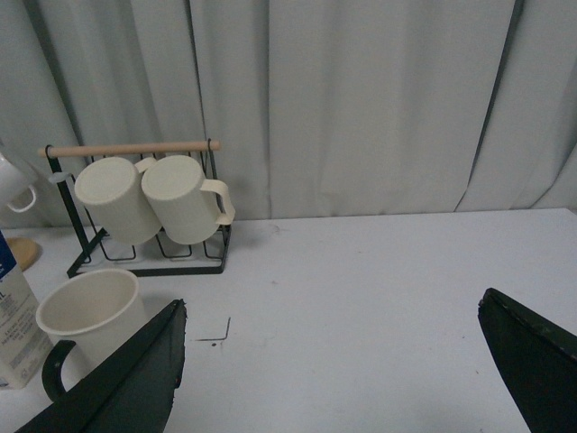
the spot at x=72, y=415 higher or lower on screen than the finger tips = Lower
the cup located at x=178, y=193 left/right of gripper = Left
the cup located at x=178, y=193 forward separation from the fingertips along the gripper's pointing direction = 309 mm
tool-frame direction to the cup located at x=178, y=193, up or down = Down
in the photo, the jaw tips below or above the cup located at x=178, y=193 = Below
